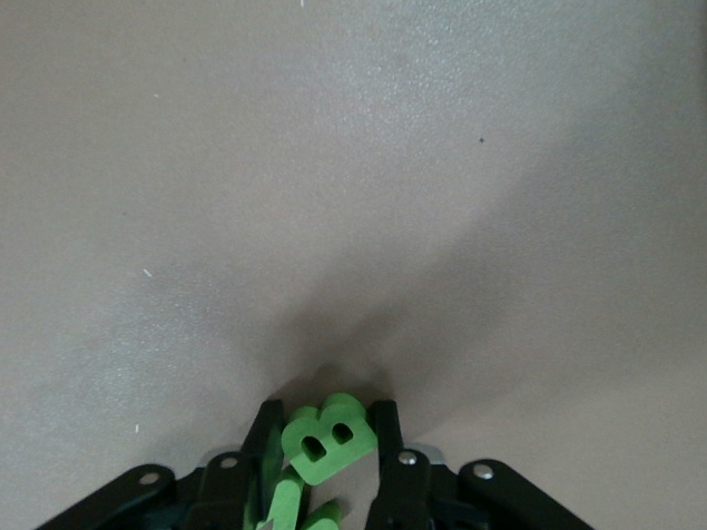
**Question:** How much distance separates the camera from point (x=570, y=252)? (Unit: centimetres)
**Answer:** I'd say 14.7 cm.

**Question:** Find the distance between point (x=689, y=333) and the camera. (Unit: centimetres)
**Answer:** I'd say 15.0 cm.

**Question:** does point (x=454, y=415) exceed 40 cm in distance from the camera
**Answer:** no

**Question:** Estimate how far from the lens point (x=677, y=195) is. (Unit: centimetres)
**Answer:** 14.3 cm from the camera.

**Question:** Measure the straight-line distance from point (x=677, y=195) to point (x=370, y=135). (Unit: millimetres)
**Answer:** roughly 105 mm

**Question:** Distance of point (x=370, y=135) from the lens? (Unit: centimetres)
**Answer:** 14.3 cm.

